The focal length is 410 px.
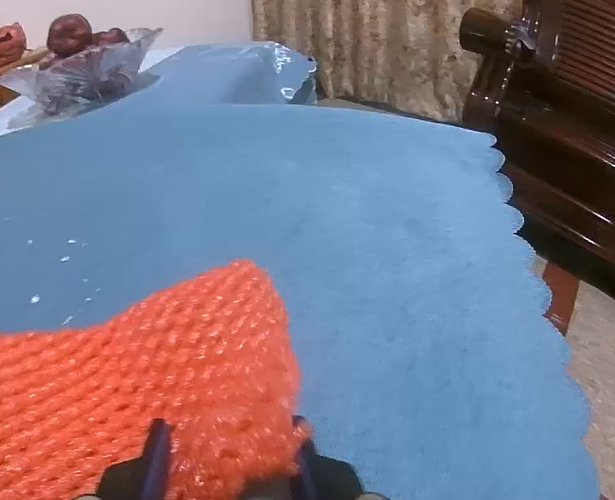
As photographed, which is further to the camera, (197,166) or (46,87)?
(46,87)

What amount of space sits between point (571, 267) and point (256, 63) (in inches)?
39.82

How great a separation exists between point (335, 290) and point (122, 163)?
0.747 feet

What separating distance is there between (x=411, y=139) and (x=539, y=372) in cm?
22.0

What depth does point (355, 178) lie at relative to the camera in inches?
11.03

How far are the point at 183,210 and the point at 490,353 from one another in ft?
0.64

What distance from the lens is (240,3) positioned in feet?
6.96

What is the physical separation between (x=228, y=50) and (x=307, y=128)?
1.858 feet

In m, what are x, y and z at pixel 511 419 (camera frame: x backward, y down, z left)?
(-0.141, 0.063, -0.087)

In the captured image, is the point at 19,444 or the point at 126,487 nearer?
the point at 126,487

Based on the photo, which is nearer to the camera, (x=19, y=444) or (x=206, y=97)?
(x=19, y=444)

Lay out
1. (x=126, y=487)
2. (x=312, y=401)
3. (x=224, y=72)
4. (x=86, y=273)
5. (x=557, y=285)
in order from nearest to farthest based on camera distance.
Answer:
(x=126, y=487) → (x=312, y=401) → (x=86, y=273) → (x=224, y=72) → (x=557, y=285)

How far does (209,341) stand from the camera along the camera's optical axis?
128 mm

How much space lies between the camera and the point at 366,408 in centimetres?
14.3

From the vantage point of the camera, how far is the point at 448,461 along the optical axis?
4.98 inches

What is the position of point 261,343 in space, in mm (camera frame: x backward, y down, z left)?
(-128, 30, 15)

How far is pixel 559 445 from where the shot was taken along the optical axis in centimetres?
13.0

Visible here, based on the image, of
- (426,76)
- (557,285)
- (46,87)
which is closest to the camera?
(46,87)

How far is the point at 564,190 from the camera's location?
0.96 meters

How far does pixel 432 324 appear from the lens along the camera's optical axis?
0.590ft

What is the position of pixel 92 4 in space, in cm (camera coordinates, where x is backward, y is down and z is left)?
(-139.6, -116.4, 86.2)

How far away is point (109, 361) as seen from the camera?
4.91 inches

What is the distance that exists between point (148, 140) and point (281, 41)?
86.81 inches
